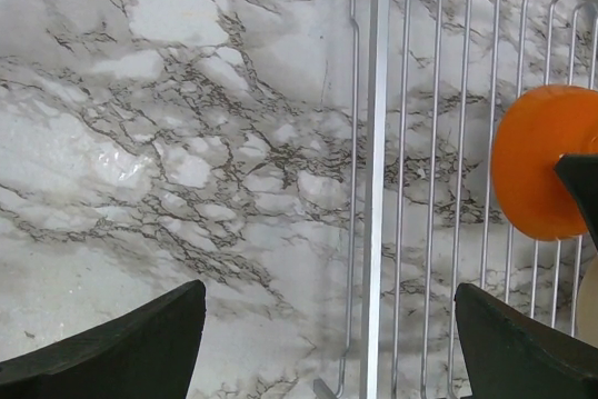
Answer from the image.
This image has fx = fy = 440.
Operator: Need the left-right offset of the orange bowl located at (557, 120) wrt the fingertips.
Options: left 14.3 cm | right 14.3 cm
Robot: right 14.3 cm
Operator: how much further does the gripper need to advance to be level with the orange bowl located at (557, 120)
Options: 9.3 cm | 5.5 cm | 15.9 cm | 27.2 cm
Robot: 15.9 cm
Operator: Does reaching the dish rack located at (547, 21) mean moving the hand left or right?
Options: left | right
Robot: right
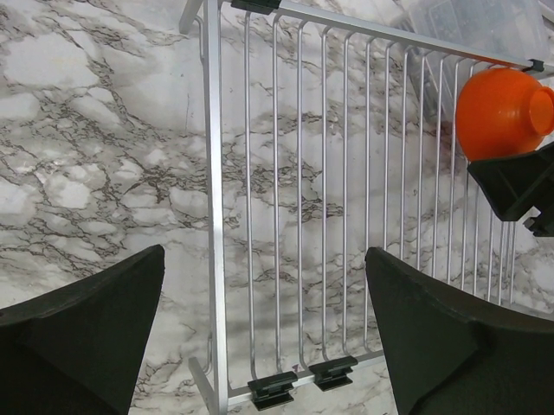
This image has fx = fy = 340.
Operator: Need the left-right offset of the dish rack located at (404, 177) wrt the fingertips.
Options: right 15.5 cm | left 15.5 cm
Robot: right 15.5 cm
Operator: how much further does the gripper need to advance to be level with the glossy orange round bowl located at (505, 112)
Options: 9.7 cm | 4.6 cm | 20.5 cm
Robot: 20.5 cm
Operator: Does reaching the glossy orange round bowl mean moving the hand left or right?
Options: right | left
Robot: right
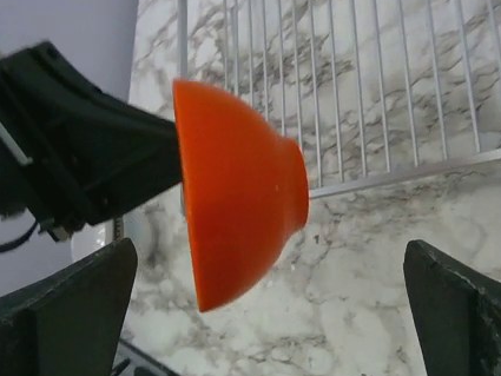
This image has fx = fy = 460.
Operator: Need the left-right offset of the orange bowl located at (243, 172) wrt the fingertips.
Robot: left 1.1 cm
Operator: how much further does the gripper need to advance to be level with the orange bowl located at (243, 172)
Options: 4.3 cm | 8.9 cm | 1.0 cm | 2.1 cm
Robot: 4.3 cm
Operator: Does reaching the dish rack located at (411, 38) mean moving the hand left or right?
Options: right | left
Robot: right
